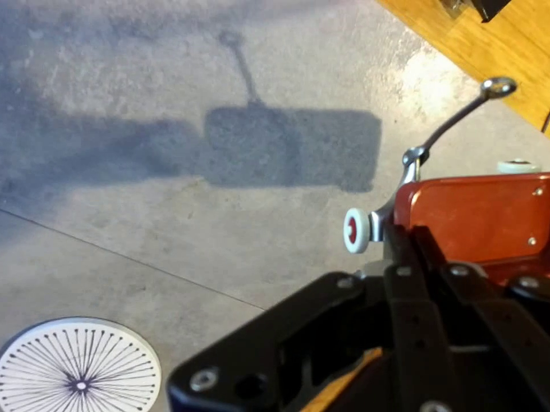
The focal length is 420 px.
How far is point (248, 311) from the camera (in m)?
0.316
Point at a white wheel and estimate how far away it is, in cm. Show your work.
Position in the image: (357, 229)
Edges: (356, 208), (356, 253)
Span in pixels = 253 - 208 = 45 px
Actual span ≈ 2.2 cm
Distance = focal length × actual span / span in pixels = 420 × 2.2 / 45 = 20.5 cm
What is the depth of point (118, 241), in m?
0.275
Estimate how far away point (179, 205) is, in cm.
27.6
